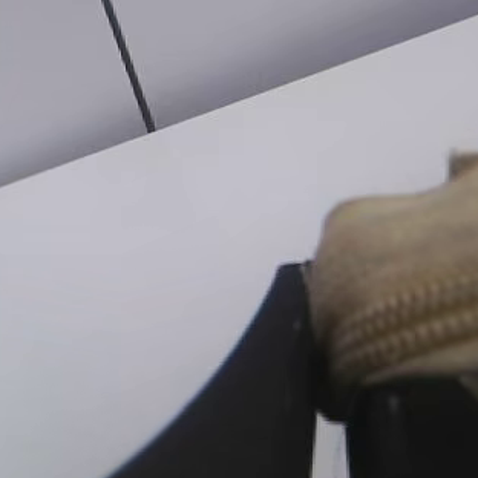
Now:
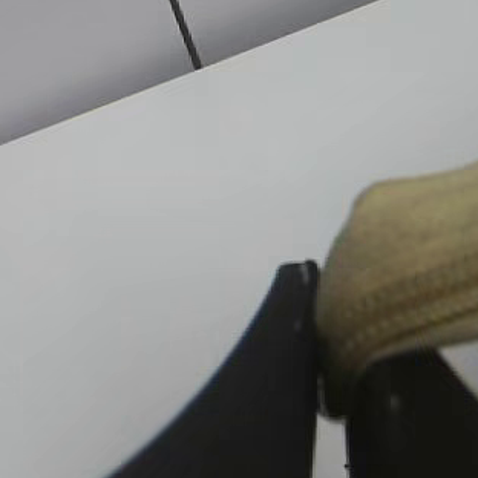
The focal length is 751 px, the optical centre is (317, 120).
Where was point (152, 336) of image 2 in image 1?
[88, 409]
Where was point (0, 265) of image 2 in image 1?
out of view
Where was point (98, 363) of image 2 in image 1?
[28, 441]
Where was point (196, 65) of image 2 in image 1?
[150, 128]
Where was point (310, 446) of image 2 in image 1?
on the gripper
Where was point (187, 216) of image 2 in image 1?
[133, 280]
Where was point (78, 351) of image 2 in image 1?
[6, 427]
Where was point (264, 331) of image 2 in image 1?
on the gripper
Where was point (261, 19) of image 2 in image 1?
[219, 82]
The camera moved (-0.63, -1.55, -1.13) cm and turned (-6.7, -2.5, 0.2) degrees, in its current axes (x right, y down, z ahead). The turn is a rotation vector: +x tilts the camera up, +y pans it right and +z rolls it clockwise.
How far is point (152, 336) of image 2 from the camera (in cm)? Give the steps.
Same point in image 1: (88, 409)
Lens distortion: small
Corrected for the turn = (88, 409) rotated by (6.7, 2.5, -0.2) degrees = (132, 310)
Parallax in y = 310 − 336 = -26 px
Pixels from centre = 310 − 120 = 190 px
Depth = (focal length × move down − pixels from centre × move ahead) ÷ parallax = (751 × (-1.55) − 190 × (-1.13)) ÷ (-26) = (-1164.05 − (-214.7)) ÷ (-26) = -949.35 ÷ (-26) = 36.5 cm
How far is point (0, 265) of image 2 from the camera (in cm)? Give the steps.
Same point in image 1: out of view, so can't triangulate
Depth by eye ≈ 39.9 cm
